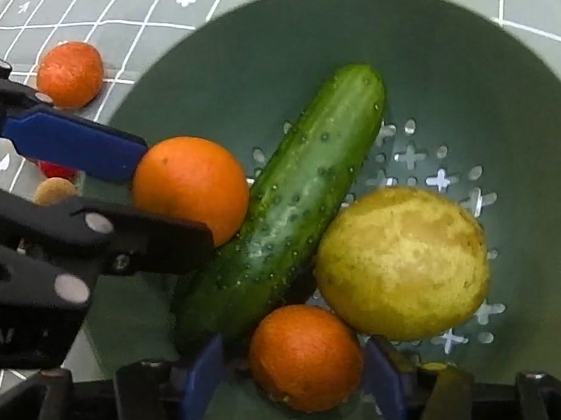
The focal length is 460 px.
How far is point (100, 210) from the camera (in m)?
0.106
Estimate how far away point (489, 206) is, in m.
0.209
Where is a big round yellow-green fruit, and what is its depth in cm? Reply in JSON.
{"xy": [400, 261], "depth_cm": 15.5}
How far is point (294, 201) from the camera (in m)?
0.178
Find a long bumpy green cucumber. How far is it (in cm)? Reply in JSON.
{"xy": [300, 190], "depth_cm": 17.9}
